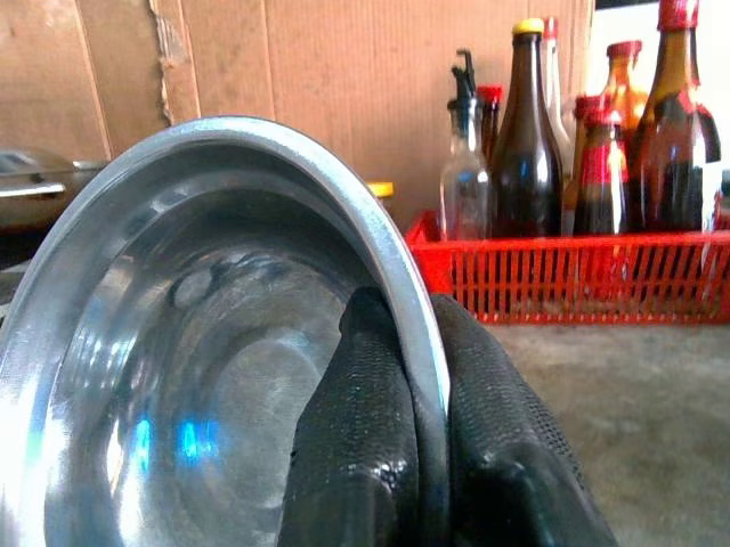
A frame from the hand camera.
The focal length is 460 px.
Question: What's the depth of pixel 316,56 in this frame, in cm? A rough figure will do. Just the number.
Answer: 60

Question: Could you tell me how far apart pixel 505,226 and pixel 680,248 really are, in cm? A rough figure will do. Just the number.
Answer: 14

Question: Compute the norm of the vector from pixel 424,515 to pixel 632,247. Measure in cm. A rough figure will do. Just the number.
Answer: 38

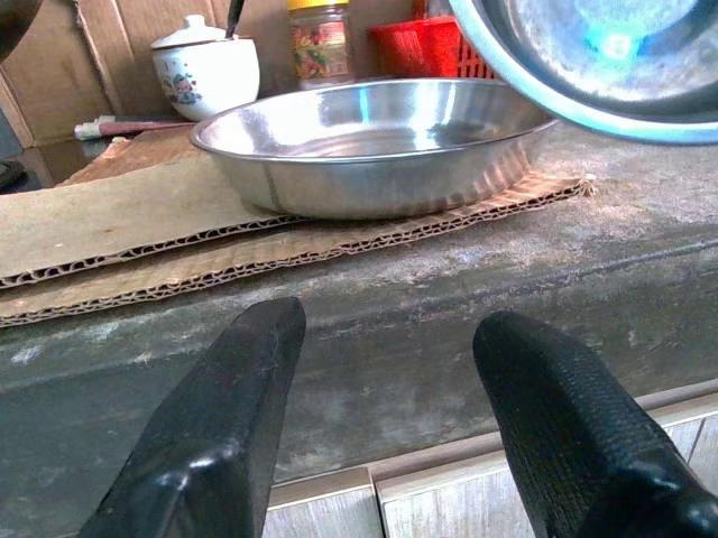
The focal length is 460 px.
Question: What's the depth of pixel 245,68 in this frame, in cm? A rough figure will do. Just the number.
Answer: 52

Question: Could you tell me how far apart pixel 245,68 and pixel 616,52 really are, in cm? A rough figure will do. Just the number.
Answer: 45

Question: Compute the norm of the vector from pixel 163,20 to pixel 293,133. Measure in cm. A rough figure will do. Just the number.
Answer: 42

